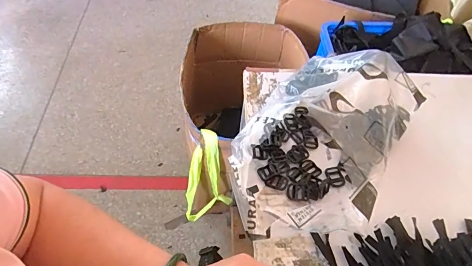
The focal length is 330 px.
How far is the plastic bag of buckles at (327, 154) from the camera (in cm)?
55.8
